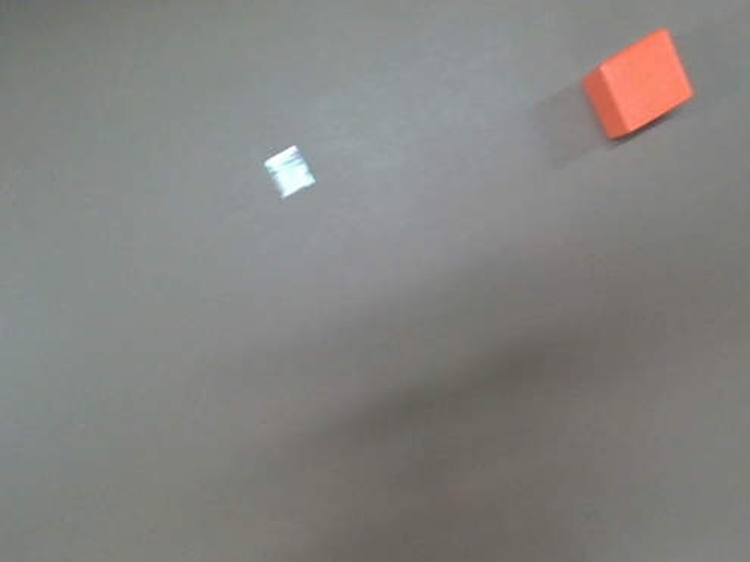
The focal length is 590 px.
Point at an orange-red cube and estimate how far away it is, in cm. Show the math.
Location: (641, 82)
Edge pixels: (619, 51), (657, 117)
Span in the image = sqrt((657 - 619)^2 + (117 - 51)^2) = 76 px
Physical span: about 5.1 cm
Depth = focal length * physical span / span in the image = 590 * 5.1 / 76 = 39.6 cm
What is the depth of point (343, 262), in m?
0.461
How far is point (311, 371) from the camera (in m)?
0.482
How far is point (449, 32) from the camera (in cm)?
42.3
